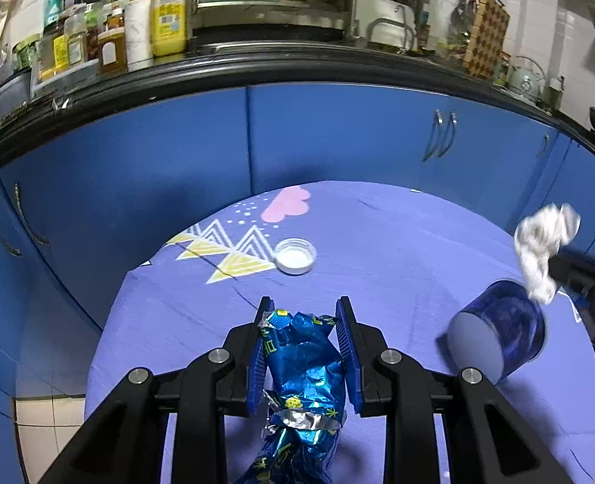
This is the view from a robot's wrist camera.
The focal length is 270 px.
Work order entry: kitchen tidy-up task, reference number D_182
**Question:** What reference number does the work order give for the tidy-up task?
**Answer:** The reference number is D_182.

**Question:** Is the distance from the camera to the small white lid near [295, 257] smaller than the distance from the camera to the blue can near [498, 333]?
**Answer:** no

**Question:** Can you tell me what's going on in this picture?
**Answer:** A black and blue gripper holds a shiny blue foil wrapper over a purple-covered surface with a small round white item and a blue cup lying on its side, while a crumpled white item is held up at the right.

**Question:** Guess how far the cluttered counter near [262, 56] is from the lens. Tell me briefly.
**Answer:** Somewhere near 272 mm.

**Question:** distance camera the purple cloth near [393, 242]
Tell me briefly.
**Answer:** Looks like 302 mm.

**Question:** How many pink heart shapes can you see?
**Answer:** There is one pink heart shape.

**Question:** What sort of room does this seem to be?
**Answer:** It looks like a kitchen, with blue cabinets below a dark counter.

